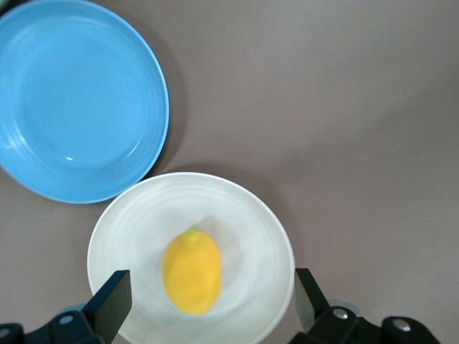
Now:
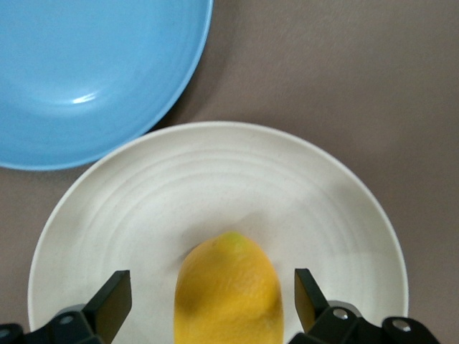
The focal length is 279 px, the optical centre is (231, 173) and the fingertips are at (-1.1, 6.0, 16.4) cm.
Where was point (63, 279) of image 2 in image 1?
[104, 260]
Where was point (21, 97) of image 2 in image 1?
[71, 163]
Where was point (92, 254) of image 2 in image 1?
[118, 246]
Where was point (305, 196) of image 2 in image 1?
[235, 205]
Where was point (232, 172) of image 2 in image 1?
[193, 194]
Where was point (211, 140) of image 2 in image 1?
[178, 179]
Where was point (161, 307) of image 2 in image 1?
[159, 273]
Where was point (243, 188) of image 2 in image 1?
[200, 203]
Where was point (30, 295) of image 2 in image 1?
[88, 269]
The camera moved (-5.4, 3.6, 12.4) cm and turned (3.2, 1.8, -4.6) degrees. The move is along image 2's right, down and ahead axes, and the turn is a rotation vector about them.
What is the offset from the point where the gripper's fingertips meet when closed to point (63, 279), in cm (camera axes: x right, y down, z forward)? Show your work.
Same point in image 1: (104, 260)
Lens distortion: small
Without the rotation = (104, 260) rotated by (-3.2, -1.8, 4.6) degrees = (83, 268)
Disparity in x = 83 − 63 = 20 px
Pixels from centre = 83 − 231 = -148 px
Depth = (focal length × move right − pixels from centre × move ahead) / disparity = (279 × (-5.4) − (-148) × 12.4) / 20 = (-1506.6 − (-1835.2)) / 20 = 328.6 / 20 = 16.4 cm
Right of the camera ≈ -10.0 cm
Down from the camera ≈ 6.4 cm
From the fingertips = (right, down, depth) − fingertips = (-10.0, 6.4, 16.4) − (-1.1, 6.0, 16.4) = (-8.9, 0.4, 0.0) cm
Between the fingers? no
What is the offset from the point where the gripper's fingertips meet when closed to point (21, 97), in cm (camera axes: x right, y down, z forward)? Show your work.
Same point in image 1: (71, 163)
Lens distortion: small
Without the rotation = (71, 163) rotated by (-3.2, -1.8, 4.6) degrees = (60, 165)
Disparity in y = 165 − 97 = 68 px
Pixels from centre = 165 − 173 = -8 px
Depth = (focal length × move down − pixels from centre × move ahead) / disparity = (279 × 3.6 − (-8) × 12.4) / 68 = (1004.4 − (-99.2)) / 68 = 1103.6 / 68 = 16.2 cm
Right of the camera = (x − centre x) × depth / focal length = (21 − 231) × 16.2 / 279 = -12.2 cm
Down from the camera = (y − centre y) × depth / focal length = (97 − 173) × 16.2 / 279 = -4.4 cm
From the fingertips = (right, down, depth) − fingertips = (-12.2, -4.4, 16.2) − (-1.1, 6.0, 16.4) = (-11.1, -10.4, -0.2) cm
Between the fingers? no
